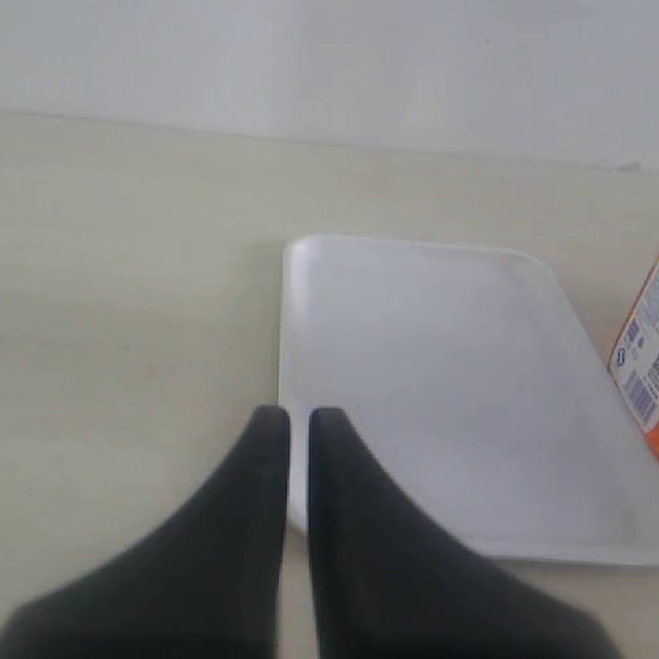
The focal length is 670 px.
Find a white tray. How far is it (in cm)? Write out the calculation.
Pixel: (457, 357)
Edges: (278, 387), (626, 410)
Apparent size = √((626 - 278)² + (410 - 387)²) = 349 px
Physical size ≈ 20.1 cm
Depth = focal length × physical size / apparent size = 670 × 20.1 / 349 = 38.6 cm
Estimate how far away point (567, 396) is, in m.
0.40
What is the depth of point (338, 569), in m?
0.07
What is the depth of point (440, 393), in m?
0.39
